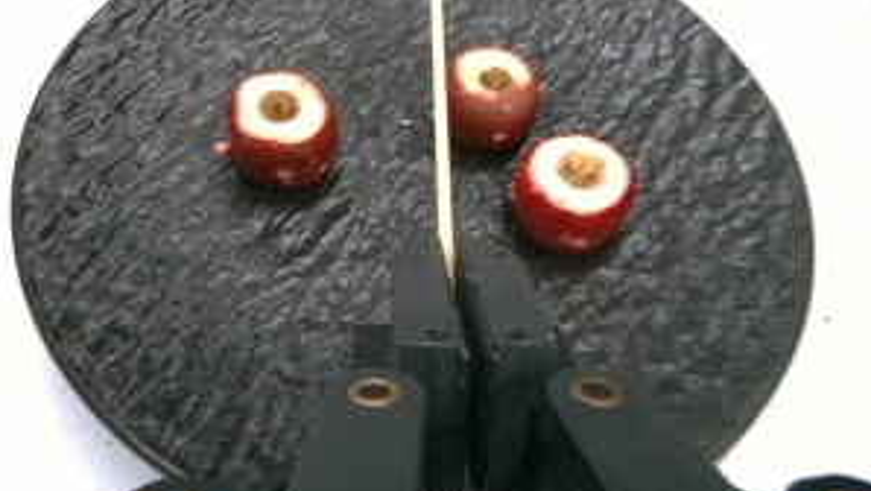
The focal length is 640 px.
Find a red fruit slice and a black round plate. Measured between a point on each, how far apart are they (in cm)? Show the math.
Red fruit slice: pixel (574, 188), depth ≈ 15.7 cm
Black round plate: pixel (203, 279), depth ≈ 15.5 cm
Difference in the image plane ≈ 9.4 cm
Depth difference = 15.7 - 15.5 = 0.2 cm
Total distance = √(difference in the image plane² + depth difference²) = √(9.4² + 0.2²) = 9.4 cm
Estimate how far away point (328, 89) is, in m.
0.20
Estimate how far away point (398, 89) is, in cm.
19.7
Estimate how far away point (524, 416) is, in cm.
7.7
